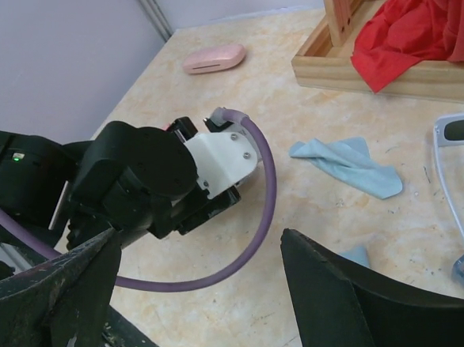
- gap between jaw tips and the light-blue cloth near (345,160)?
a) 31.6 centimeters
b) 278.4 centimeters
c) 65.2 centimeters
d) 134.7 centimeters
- a) 31.6 centimeters
